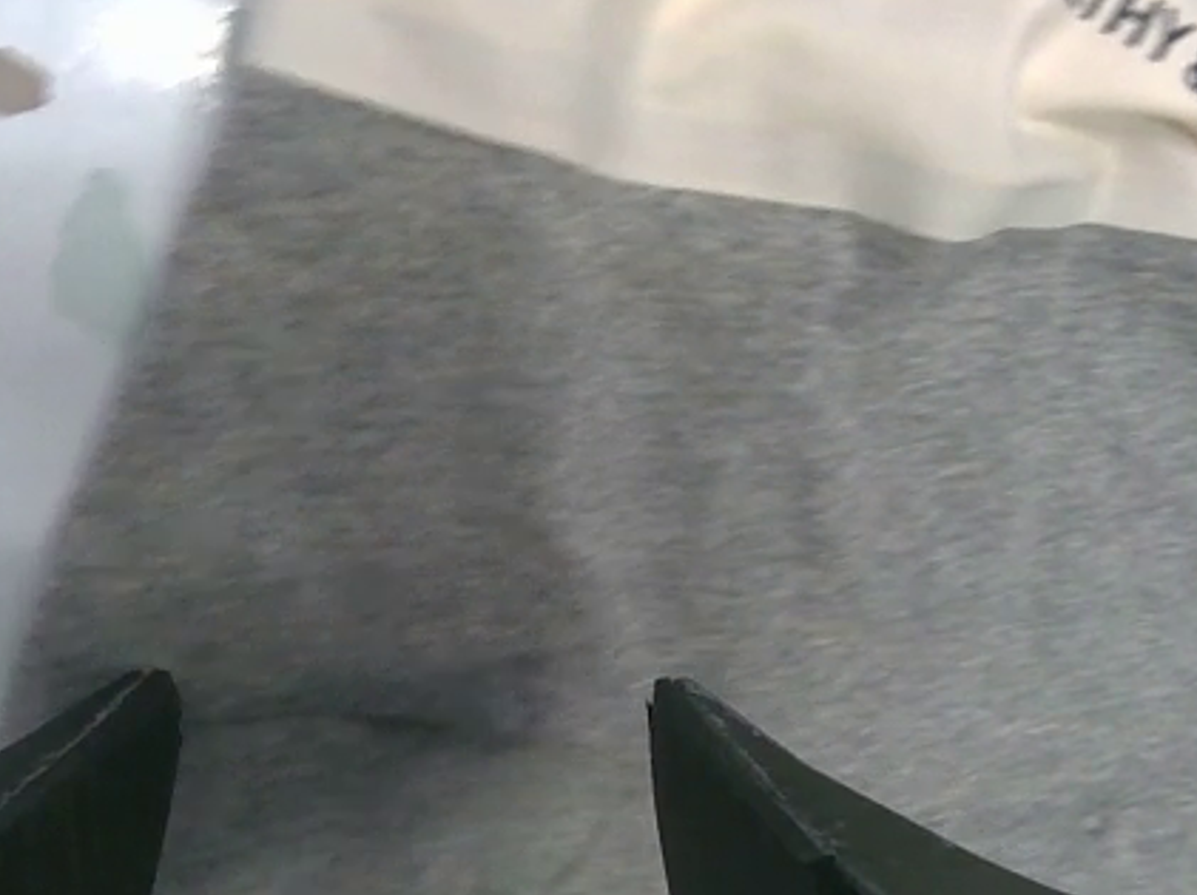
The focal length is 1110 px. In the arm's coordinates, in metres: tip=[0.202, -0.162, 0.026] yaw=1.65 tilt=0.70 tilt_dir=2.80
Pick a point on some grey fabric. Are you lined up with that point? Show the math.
Grey fabric: at (496, 438)
Going straight down, the gripper lands at: (381, 662)
Error right in the image ≈ 0.017 m
Error up in the image ≈ 0.033 m
Image right, in the arm's axes = (cos(yaw), sin(yaw)) = (cos(1.65), sin(1.65)) = (-0.079, 0.997)
Image up, in the arm's axes = (-sin(yaw), cos(yaw)) = (-0.997, -0.079)
Move = error right × image right + error up × image up = 0.017 × (-0.079, 0.997) + 0.033 × (-0.997, -0.079) = (-0.034, 0.014) m
Target = tip + move = (0.202, -0.162) + (-0.034, 0.014) = (0.168, -0.148) m
Distance to move = √((-0.034)² + 0.014²) = 0.037 m
Lined up (within 0.02 m)? 0.037 ≥ 0.02, so no
